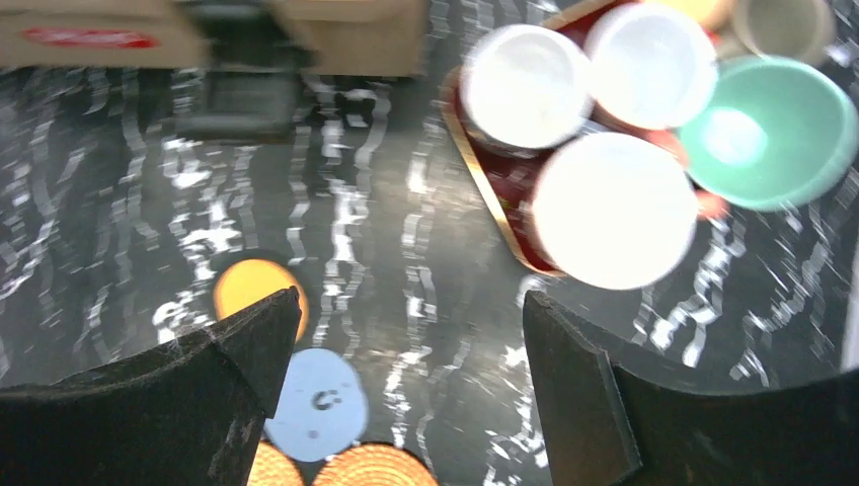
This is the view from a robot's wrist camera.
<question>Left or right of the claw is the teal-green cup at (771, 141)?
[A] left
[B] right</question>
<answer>B</answer>
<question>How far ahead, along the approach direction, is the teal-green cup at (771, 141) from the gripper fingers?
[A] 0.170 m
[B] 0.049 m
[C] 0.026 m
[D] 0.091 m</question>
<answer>A</answer>
